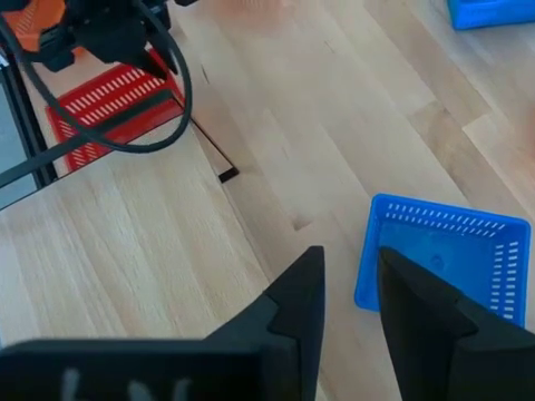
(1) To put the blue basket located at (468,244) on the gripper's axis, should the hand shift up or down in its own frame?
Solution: down
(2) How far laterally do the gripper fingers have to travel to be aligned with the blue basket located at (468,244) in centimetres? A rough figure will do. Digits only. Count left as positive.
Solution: -16
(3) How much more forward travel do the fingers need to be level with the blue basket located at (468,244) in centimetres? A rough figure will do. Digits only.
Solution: 27
